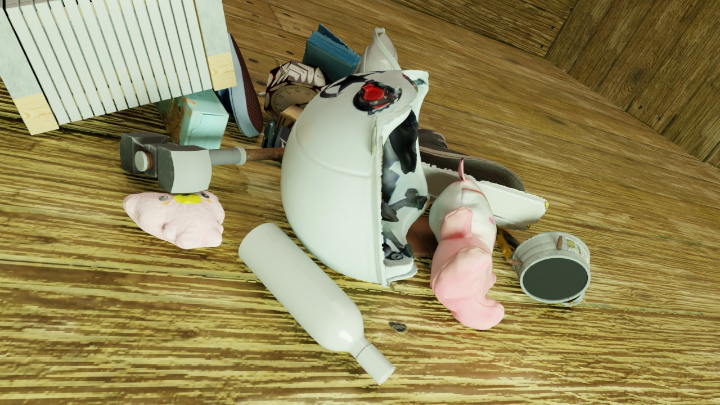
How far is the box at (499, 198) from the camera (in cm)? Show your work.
Opposite edges: (425, 178), (545, 213)
True span ≈ 18.9 cm
Apparent span = √((545 - 425)² + (213 - 178)²) = 125 px
Focal length ≈ 520 px
Distance = focal length × true span / apparent span = 520 × 18.9 / 125 = 78.6 cm
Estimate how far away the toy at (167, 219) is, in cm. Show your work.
Opposite edges: (128, 215), (224, 212)
True span ≈ 10.0 cm
Apparent span = √((224 - 128)² + (215 - 212)²) = 96 px
Distance = focal length × true span / apparent span = 520 × 10.0 / 96 = 54.2 cm
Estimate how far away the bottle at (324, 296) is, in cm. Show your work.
Opposite edges: (246, 234), (389, 376)
True span ≈ 19.8 cm
Apparent span = √((389 - 246)² + (376 - 234)²) = 202 px
Distance = focal length × true span / apparent span = 520 × 19.8 / 202 = 51.0 cm
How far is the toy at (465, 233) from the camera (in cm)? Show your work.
Opposite edges: (462, 158), (477, 329)
True span ≈ 21.9 cm
Apparent span = √((477 - 462)² + (329 - 158)²) = 172 px
Distance = focal length × true span / apparent span = 520 × 21.9 / 172 = 66.2 cm
